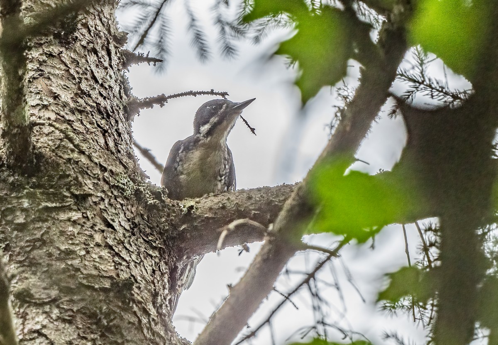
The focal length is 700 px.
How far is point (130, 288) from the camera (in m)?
0.511
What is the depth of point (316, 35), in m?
0.383
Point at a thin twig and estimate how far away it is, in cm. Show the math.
Location: (164, 99)
Edges: (128, 106), (227, 92)
Apparent span = √((227 − 128)² + (106 − 92)²) = 100 px
Real span ≈ 9.6 cm
Depth = focal length × real span / apparent span = 700 × 9.6 / 100 = 67.2 cm
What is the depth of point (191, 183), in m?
0.760
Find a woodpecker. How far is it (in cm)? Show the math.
Location: (202, 164)
Edges: (172, 310), (219, 99)
Apparent span = √((219 − 172)² + (310 − 99)²) = 216 px
Real span ≈ 24.2 cm
Depth = focal length × real span / apparent span = 700 × 24.2 / 216 = 78.4 cm
